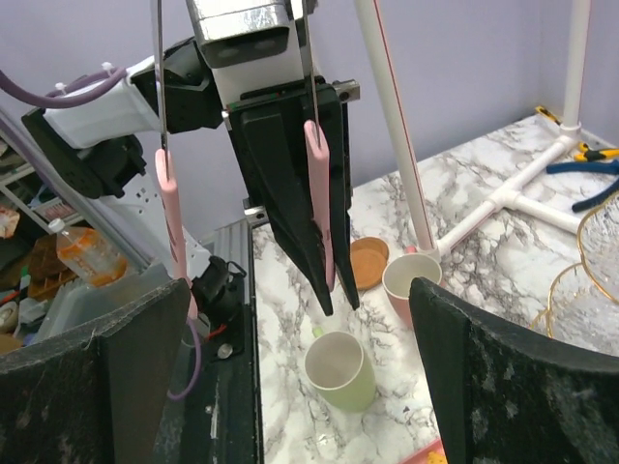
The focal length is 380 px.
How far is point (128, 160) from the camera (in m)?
0.503
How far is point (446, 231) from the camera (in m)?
0.694
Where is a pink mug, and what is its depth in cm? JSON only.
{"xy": [413, 265], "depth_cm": 56.1}
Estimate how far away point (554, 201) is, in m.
0.650
